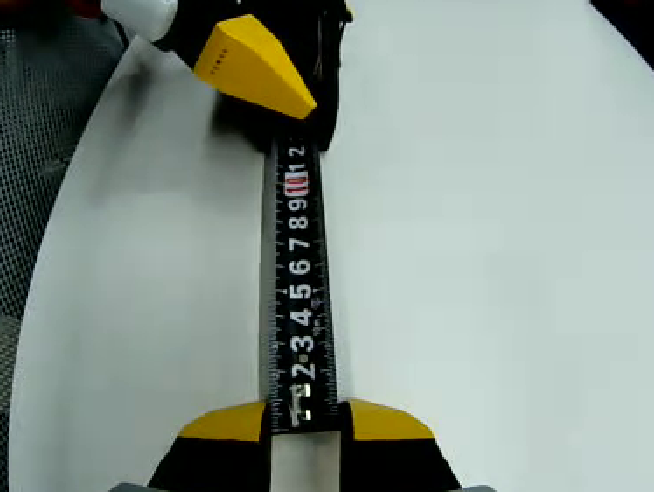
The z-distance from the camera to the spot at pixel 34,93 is 17.7 centimetres.
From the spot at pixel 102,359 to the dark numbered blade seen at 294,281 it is 9.4 centimetres.
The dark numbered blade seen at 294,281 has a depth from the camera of 12.4 centimetres.
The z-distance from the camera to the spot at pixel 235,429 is 8.4 centimetres.
